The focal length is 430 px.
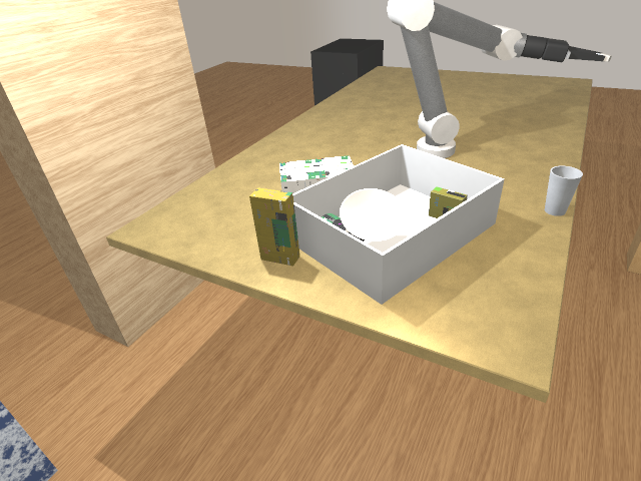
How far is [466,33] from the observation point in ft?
4.045

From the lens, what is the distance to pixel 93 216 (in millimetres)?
1633

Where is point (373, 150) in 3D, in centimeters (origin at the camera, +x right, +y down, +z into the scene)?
(17.6, -30.0, 142.2)

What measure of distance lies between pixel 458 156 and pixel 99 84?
1280mm

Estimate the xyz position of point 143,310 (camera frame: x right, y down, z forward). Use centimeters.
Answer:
(-81.8, 32.2, 196.7)

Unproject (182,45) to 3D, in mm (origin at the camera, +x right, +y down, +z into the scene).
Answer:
(-587, -830, 1811)

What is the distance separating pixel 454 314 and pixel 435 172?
0.437m

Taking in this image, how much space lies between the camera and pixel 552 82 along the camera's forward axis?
1.900 meters

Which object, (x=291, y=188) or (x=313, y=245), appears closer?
(x=313, y=245)

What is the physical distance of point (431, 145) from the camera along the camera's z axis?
1339 mm

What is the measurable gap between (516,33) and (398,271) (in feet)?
3.227

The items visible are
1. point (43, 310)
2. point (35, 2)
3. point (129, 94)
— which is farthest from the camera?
point (43, 310)

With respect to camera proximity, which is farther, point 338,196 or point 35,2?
point 35,2

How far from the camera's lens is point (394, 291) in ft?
2.746

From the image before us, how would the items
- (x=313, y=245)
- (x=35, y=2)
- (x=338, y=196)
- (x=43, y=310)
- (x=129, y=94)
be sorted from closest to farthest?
(x=313, y=245), (x=338, y=196), (x=35, y=2), (x=129, y=94), (x=43, y=310)

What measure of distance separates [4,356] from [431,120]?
2.099 metres

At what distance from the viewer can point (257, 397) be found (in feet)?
5.523

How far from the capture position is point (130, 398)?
171.8 centimetres

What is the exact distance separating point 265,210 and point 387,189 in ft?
1.418

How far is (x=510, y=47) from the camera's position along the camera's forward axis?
52.98 inches

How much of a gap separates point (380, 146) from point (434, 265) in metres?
0.656

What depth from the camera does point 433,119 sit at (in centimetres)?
128.2

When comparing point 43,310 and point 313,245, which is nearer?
point 313,245
